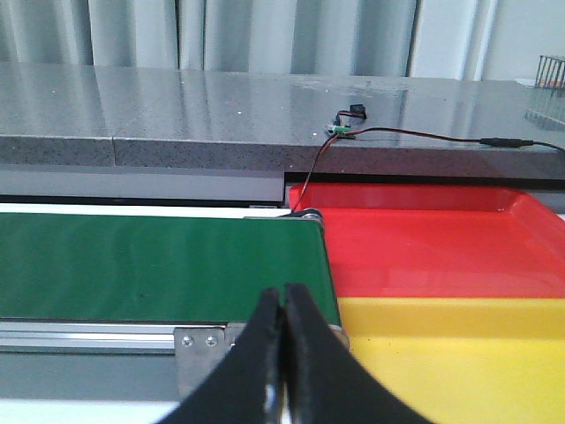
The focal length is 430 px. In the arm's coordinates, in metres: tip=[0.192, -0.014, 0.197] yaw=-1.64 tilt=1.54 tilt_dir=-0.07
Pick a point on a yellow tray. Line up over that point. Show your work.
Yellow tray: at (473, 361)
Spot straight below the gripper: below the image
Error right in the image ≈ 0.153 m
Error up in the image ≈ 0.182 m
Image right, in the arm's axes = (cos(yaw), sin(yaw)) = (cos(-1.64), sin(-1.64)) = (-0.069, -0.998)
Image up, in the arm's axes = (-sin(yaw), cos(yaw)) = (0.998, -0.069)
Move = error right × image right + error up × image up = 0.153 × (-0.069, -0.998) + 0.182 × (0.998, -0.069) = (0.171, -0.165) m
Target = tip + move = (0.192, -0.014) + (0.171, -0.165) = (0.363, -0.179) m
Distance to move = √(0.171² + (-0.165)²) = 0.238 m
Lined up before the move (within 0.02 m)? 0.238 ≥ 0.02, so no
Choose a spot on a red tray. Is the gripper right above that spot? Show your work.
Red tray: at (401, 240)
Spot straight below the gripper: below the image
Error right in the image ≈ 0.143 m
Error up in the image ≈ 0.376 m
Image right, in the arm's axes = (cos(yaw), sin(yaw)) = (cos(-1.64), sin(-1.64)) = (-0.069, -0.998)
Image up, in the arm's axes = (-sin(yaw), cos(yaw)) = (0.998, -0.069)
Move = error right × image right + error up × image up = 0.143 × (-0.069, -0.998) + 0.376 × (0.998, -0.069) = (0.365, -0.169) m
Target = tip + move = (0.192, -0.014) + (0.365, -0.169) = (0.557, -0.183) m
Distance to move = √(0.365² + (-0.169)²) = 0.402 m
Lined up (within 0.02 m)? 0.402 ≥ 0.02, so no
